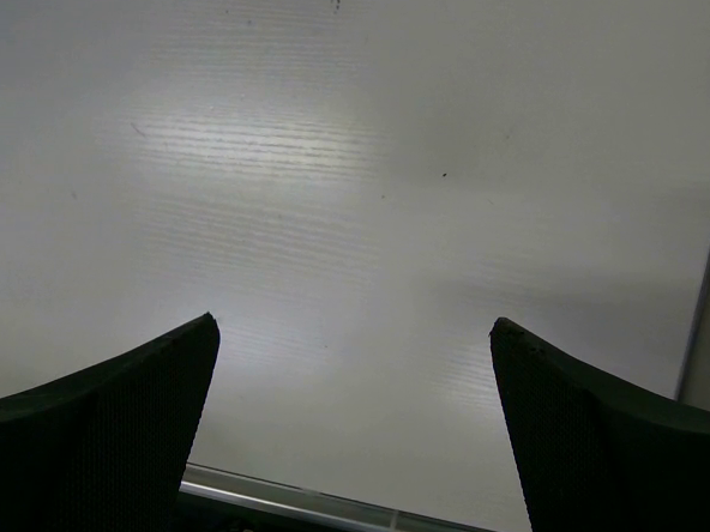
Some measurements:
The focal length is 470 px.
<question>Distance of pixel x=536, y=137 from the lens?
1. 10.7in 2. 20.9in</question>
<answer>1</answer>
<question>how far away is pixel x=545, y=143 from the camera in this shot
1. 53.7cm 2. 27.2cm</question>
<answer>2</answer>
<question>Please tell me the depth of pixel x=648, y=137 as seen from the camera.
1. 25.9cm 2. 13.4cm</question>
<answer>1</answer>
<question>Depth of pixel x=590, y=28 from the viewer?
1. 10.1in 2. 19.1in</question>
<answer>1</answer>
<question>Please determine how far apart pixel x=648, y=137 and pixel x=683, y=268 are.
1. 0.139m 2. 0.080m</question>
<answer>2</answer>
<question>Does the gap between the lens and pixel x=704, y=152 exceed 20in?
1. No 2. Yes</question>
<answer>1</answer>
